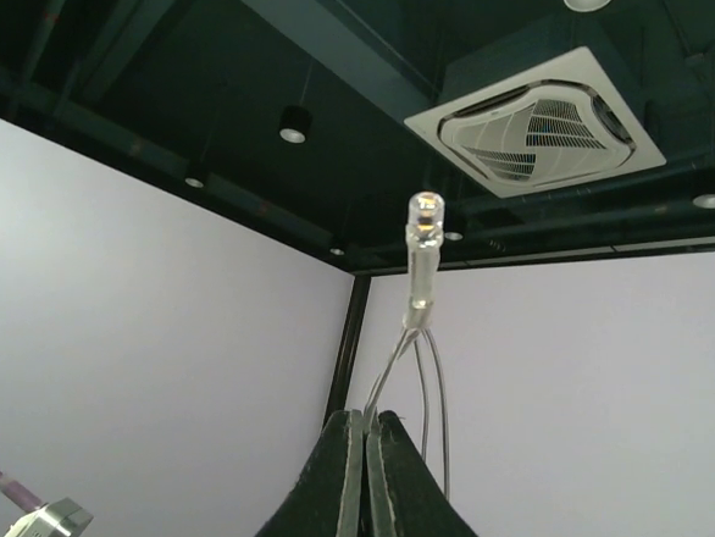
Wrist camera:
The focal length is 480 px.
### What is the depth value of pixel (x=393, y=16) in m? Tell me briefly.
Pixel (x=393, y=16) has a depth from the camera of 1.944 meters.

### i need the depth for pixel (x=535, y=403)
Give it in m. Tell me briefly.
Looking through the camera, pixel (x=535, y=403) is about 0.748 meters away.

### Checking: how far is pixel (x=393, y=16) from pixel (x=377, y=486) in m? Tell me briefly.
Taking depth into account, pixel (x=393, y=16) and pixel (x=377, y=486) are 2.163 meters apart.

### Estimate the depth separation of pixel (x=178, y=142) relative to pixel (x=377, y=486). Give it in m. Tell me briefly.
Depth-wise, pixel (x=178, y=142) exceeds pixel (x=377, y=486) by 3.297 meters.

### If I'm looking through this camera, how far away is pixel (x=427, y=449) in m? Tell me briefly.
The estimated depth of pixel (x=427, y=449) from the camera is 0.865 meters.

### Give an estimate of the distance between pixel (x=535, y=403) and pixel (x=427, y=449). Give it in m. Tell me briefly.
As the crow flies, pixel (x=535, y=403) to pixel (x=427, y=449) is 0.225 meters.

### Can you tell how far pixel (x=605, y=212) is from the camera in m? Tell me briefly.
From the lens, pixel (x=605, y=212) is about 2.897 meters away.

### For this image, determine the depth of pixel (x=68, y=452). Give it in m. Tell me briefly.
Pixel (x=68, y=452) has a depth from the camera of 0.719 meters.

